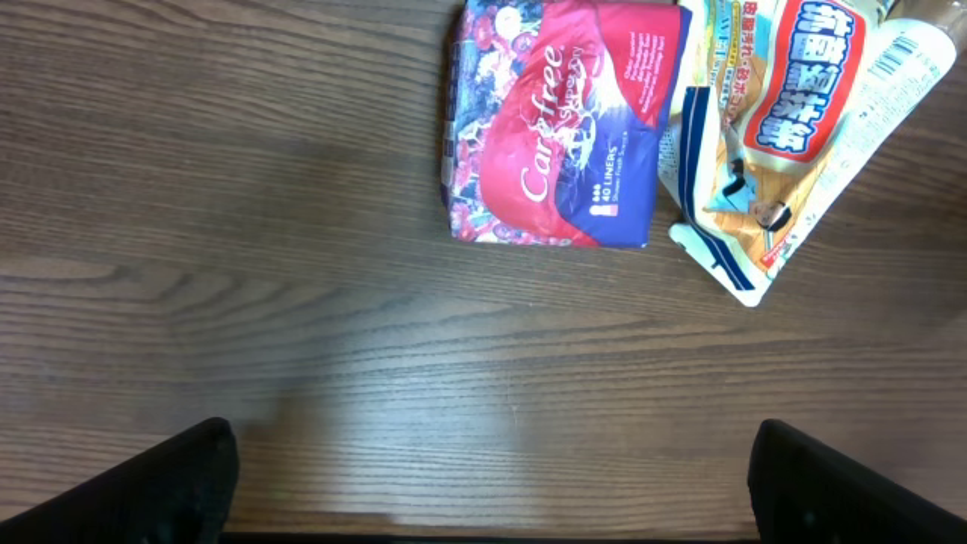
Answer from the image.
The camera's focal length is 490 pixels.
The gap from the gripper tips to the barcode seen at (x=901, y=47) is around 13.6 inches.
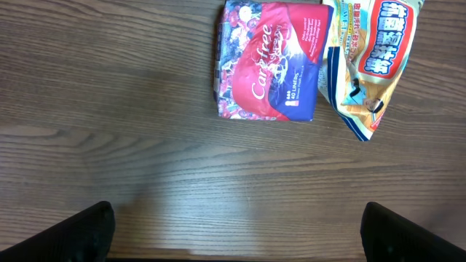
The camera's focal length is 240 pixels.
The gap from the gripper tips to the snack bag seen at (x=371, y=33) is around 11.0 inches.
